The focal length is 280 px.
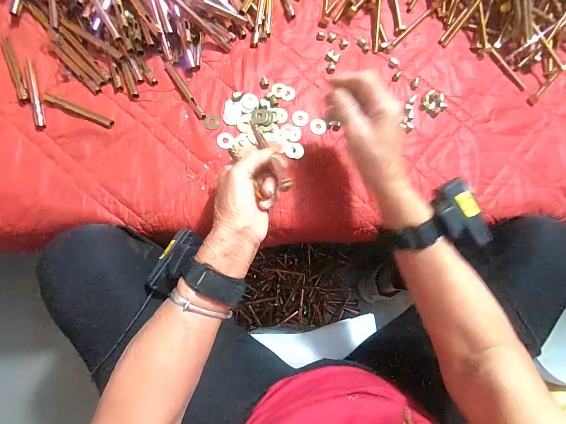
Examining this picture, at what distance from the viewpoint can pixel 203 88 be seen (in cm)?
38.7

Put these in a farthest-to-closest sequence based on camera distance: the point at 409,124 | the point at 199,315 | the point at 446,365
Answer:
the point at 409,124 > the point at 446,365 > the point at 199,315

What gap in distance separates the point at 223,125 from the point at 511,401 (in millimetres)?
410

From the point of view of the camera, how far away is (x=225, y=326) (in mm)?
436

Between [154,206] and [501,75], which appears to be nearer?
[154,206]

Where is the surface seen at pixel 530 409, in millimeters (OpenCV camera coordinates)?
(196, 157, 224)

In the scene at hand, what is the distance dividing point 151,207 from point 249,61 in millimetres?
241

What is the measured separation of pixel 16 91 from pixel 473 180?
2.015ft

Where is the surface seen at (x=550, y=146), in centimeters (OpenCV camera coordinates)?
(40.7, -10.0, 43.2)

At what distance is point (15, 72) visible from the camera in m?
0.354

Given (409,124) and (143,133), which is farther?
(409,124)

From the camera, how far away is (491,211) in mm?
409

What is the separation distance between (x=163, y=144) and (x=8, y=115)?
0.607 ft

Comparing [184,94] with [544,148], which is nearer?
[184,94]

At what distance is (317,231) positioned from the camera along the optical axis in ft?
1.297

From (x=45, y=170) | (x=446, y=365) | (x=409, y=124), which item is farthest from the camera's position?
(x=409, y=124)

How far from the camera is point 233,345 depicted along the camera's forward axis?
42.9 cm

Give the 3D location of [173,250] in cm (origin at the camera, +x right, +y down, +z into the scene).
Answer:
(-11.6, 4.1, 30.1)

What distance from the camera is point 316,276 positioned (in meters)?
0.742

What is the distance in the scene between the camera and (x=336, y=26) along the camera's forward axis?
0.432 metres

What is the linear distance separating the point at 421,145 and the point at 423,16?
0.211m

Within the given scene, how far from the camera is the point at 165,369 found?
0.260 meters

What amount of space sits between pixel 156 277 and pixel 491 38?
0.592 m
